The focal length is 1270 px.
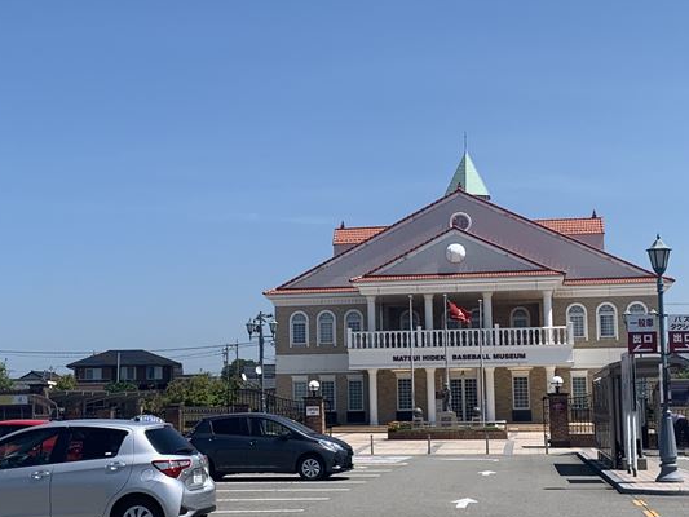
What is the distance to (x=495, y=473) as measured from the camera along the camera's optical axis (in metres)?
29.8

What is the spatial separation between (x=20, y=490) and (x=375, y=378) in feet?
150

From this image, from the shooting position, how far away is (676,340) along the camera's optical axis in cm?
2649

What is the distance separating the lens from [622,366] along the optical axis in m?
27.4

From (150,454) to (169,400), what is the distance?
54244mm

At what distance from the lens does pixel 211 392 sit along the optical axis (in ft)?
234

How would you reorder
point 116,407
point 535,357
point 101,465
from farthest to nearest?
point 535,357
point 116,407
point 101,465

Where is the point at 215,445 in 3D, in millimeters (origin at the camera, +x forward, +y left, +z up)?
(29821, 3070, -4443)

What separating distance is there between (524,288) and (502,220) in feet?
23.0

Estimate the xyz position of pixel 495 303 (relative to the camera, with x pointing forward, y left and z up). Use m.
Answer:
(63.91, -7.57, -2.28)

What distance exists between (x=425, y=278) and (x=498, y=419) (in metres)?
7.53

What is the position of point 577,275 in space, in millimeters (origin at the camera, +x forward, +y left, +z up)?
(64870, -11791, -927)

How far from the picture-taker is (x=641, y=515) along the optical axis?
19.4 metres

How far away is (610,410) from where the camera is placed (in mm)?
31719

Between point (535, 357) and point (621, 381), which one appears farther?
point (535, 357)

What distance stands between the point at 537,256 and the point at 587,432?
2061cm

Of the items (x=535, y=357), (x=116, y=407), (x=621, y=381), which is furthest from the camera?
(x=535, y=357)

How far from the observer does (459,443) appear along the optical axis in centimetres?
4796

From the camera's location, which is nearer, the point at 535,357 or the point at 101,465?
the point at 101,465

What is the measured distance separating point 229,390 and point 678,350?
46729 millimetres

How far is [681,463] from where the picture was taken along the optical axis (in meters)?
34.1

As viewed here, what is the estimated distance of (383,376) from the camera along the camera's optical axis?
2426 inches

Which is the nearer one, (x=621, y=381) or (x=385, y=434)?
(x=621, y=381)
